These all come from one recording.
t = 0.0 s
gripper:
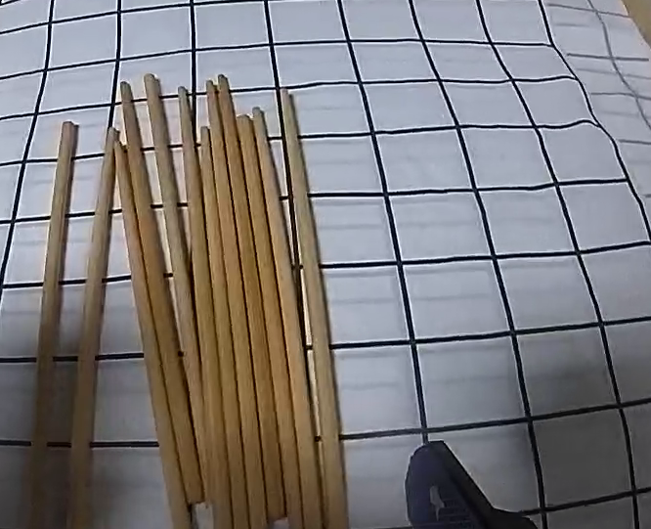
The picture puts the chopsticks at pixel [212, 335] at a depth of 10 in.
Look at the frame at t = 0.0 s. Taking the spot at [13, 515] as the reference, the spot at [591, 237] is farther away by 3 in.
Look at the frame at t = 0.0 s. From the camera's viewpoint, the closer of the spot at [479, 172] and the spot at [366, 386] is the spot at [366, 386].
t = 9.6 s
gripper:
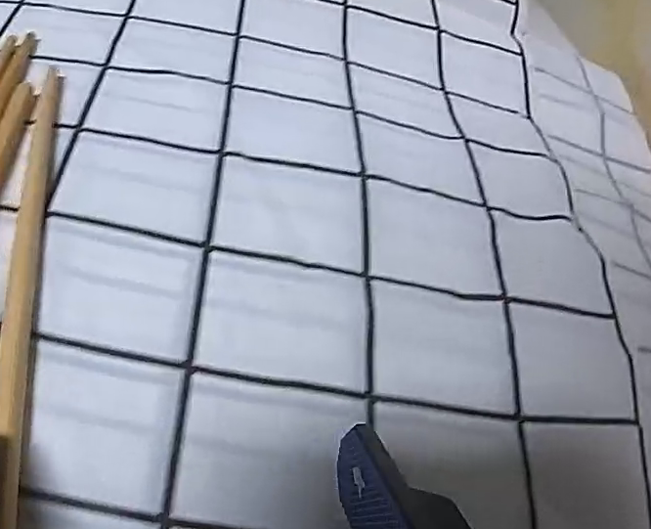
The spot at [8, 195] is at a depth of 6 in.
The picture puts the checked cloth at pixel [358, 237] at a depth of 7 in.
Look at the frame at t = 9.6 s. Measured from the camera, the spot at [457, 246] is 8 in away.
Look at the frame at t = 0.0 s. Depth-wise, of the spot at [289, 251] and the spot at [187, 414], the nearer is the spot at [187, 414].
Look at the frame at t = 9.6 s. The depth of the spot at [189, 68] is 9 in.
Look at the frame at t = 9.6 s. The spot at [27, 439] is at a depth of 5 in.
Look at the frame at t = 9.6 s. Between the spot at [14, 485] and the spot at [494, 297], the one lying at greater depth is the spot at [494, 297].
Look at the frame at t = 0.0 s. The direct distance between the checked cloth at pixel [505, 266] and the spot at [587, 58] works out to 7 in.
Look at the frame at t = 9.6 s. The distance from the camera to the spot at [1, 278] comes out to 5 in.
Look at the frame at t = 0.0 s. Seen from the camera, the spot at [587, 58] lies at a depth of 14 in.
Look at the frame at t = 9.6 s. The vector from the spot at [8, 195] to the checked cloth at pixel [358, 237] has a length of 4 in.
